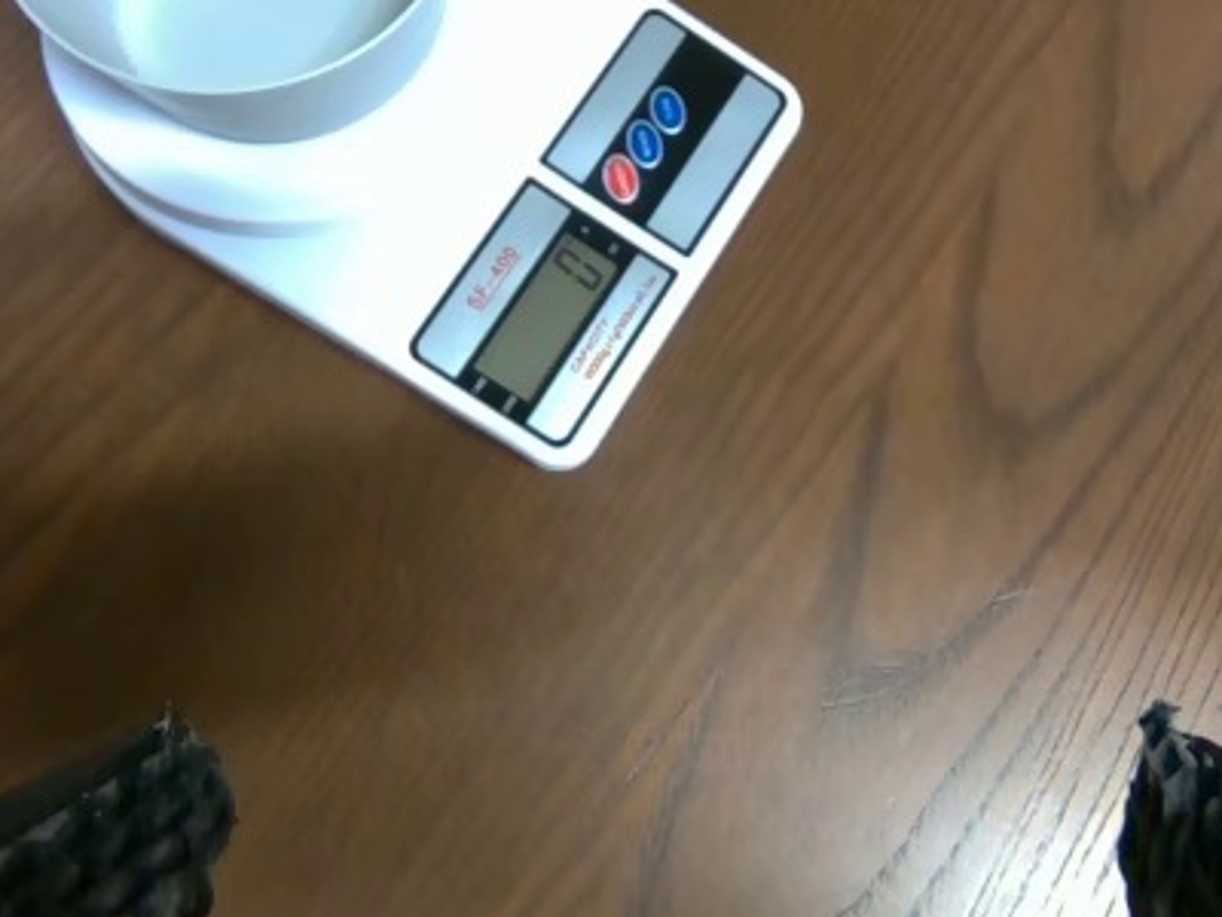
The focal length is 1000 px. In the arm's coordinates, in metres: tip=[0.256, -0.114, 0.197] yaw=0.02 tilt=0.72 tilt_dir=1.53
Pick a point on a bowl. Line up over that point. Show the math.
Bowl: at (224, 1)
Where the gripper would land: (641, 733)
Offset right in the picture ≈ -0.128 m
Offset up in the picture ≈ 0.209 m
Picture right, in the arm's axes = (cos(yaw), sin(yaw)) = (cos(0.02), sin(0.02)) = (1.000, 0.020)
Picture up, in the arm's axes = (-sin(yaw), cos(yaw)) = (-0.020, 1.000)
Move = offset right · picture right + offset up · picture up = -0.128 · (1.000, 0.020) + 0.209 · (-0.020, 1.000) = (-0.132, 0.206) m
New position = tip + move = (0.256, -0.114) + (-0.132, 0.206) = (0.124, 0.092) m
Length of the move = √((-0.132)² + 0.206²) = 0.245 m
Lined up to begin with (within 0.02 m)? 0.245 ≥ 0.02, so no
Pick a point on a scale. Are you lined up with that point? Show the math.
Scale: at (569, 252)
Where the gripper would land: (641, 733)
Offset right in the picture ≈ -0.025 m
Offset up in the picture ≈ 0.144 m
Picture right, in the arm's axes = (cos(yaw), sin(yaw)) = (cos(0.02), sin(0.02)) = (1.000, 0.020)
Picture up, in the arm's axes = (-sin(yaw), cos(yaw)) = (-0.020, 1.000)
Move = offset right · picture right + offset up · picture up = -0.025 · (1.000, 0.020) + 0.144 · (-0.020, 1.000) = (-0.028, 0.143) m
New position = tip + move = (0.256, -0.114) + (-0.028, 0.143) = (0.228, 0.029) m
Length of the move = √((-0.028)² + 0.143²) = 0.146 m
Lined up (within 0.02 m)? 0.146 ≥ 0.02, so no
